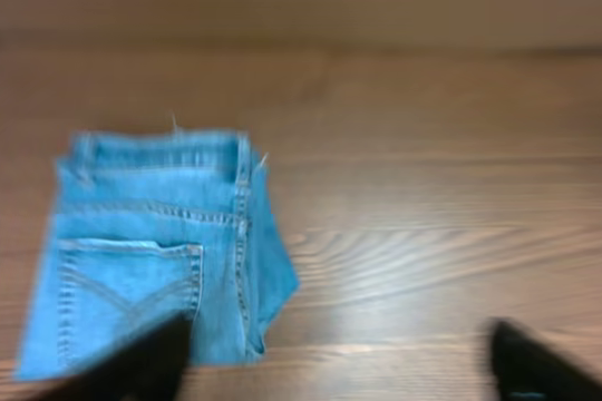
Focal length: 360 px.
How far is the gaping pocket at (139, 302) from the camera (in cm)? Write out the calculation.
Physical size ≈ 12.9 cm
Edges: (58, 301), (198, 304)
Apparent size = √((198 - 58)² + (304 - 301)²) = 140 px
Distance from the camera = focal length × physical size / apparent size = 360 × 12.9 / 140 = 33.2 cm
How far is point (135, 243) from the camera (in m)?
0.35
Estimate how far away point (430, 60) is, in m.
0.49
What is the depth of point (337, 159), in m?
0.45
